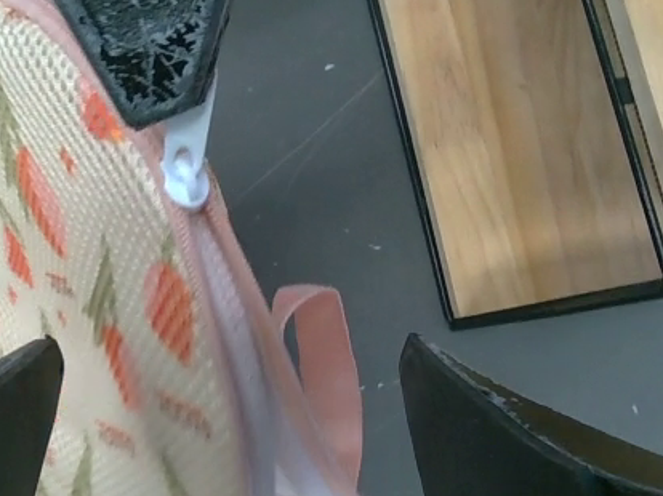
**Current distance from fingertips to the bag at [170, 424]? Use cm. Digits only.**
2.5

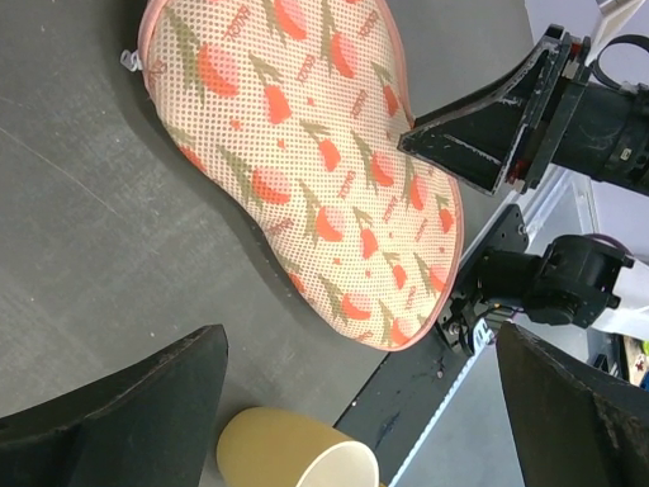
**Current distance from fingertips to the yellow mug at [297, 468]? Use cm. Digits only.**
18.4

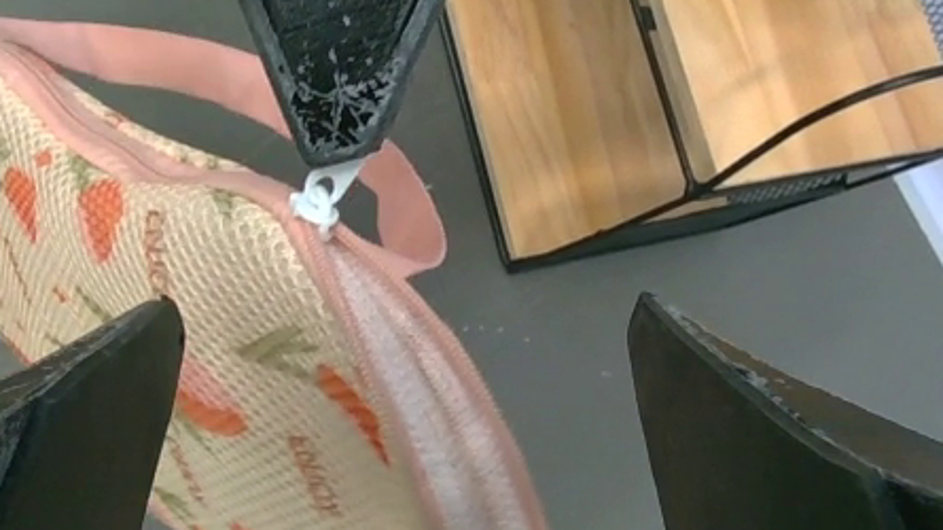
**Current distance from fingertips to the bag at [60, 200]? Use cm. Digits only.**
9.5

